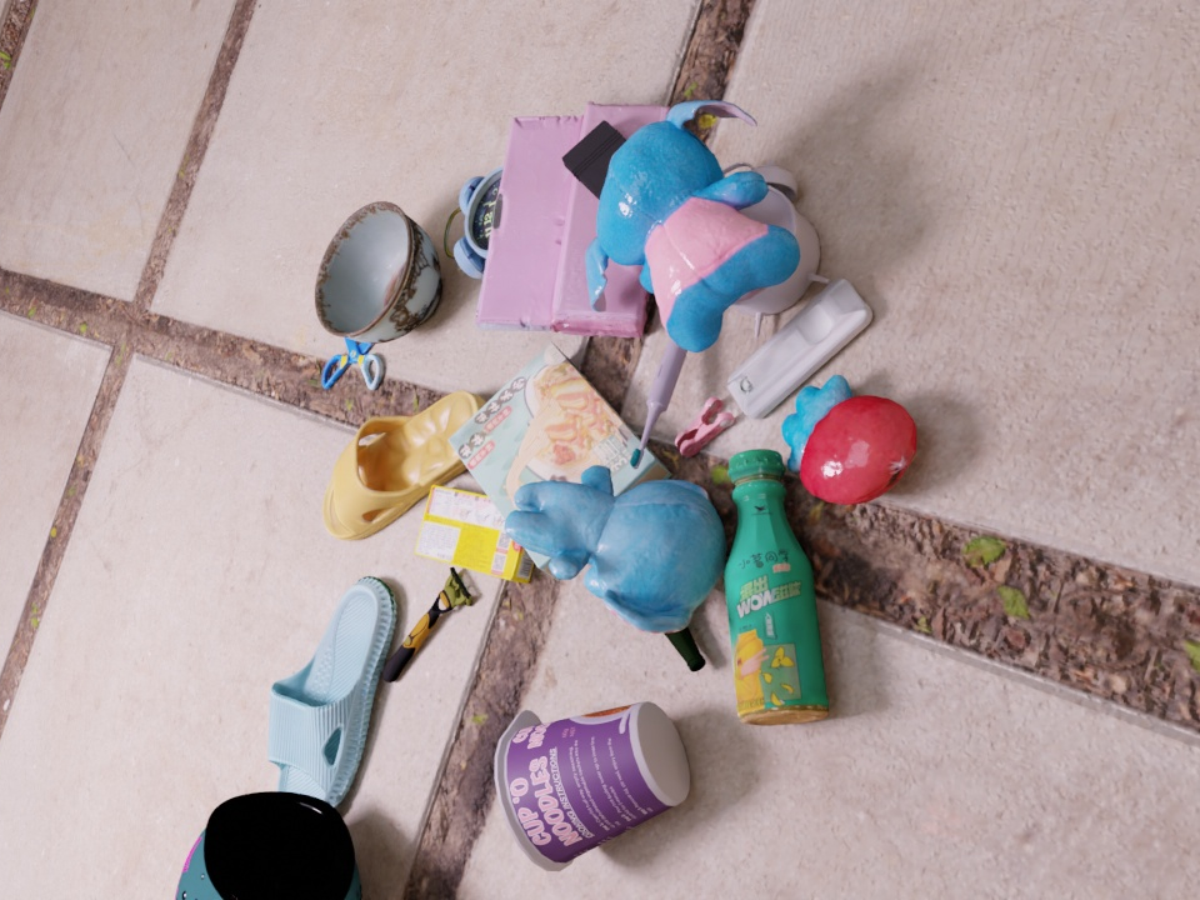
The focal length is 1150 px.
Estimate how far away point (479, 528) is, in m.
1.131
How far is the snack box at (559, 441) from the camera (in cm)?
106.9
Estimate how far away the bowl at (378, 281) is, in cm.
128.6
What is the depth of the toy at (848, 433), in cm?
88.0
